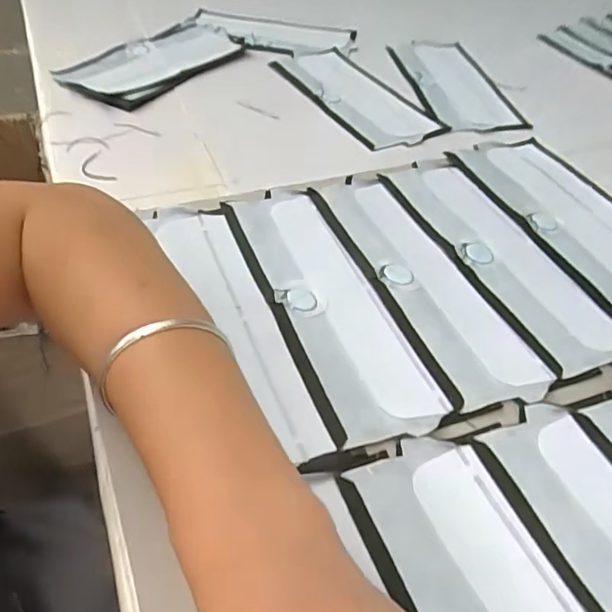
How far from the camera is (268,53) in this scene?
2.252 feet

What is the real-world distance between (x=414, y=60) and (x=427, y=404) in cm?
52.5

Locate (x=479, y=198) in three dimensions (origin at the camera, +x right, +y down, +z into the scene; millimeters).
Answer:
(145, -89, 468)

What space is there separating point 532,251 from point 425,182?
0.110 metres

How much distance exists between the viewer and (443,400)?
1.068 feet

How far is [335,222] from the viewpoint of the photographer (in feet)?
1.404

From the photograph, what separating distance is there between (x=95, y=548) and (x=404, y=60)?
647mm

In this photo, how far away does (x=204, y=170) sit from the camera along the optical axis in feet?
1.671

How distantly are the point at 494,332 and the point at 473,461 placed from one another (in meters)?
0.099

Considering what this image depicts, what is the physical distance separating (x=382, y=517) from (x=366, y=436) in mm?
47

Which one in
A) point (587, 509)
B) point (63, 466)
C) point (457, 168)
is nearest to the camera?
point (587, 509)

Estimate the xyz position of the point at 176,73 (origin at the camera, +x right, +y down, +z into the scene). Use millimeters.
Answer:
(-152, -270, 627)

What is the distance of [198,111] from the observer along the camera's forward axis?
1.922 feet

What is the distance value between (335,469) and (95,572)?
0.936ft

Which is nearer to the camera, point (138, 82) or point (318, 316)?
point (318, 316)

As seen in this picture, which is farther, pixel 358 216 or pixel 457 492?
pixel 358 216

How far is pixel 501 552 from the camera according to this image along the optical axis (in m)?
0.265

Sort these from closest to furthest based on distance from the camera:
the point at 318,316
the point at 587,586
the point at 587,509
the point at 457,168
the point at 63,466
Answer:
the point at 587,586
the point at 587,509
the point at 318,316
the point at 457,168
the point at 63,466

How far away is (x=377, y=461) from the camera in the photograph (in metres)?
0.290

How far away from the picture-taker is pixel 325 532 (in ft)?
0.601

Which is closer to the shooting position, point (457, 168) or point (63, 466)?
point (457, 168)

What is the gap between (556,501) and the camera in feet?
0.944

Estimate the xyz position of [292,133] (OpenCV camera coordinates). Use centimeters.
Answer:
(-1.6, -18.0, 57.3)
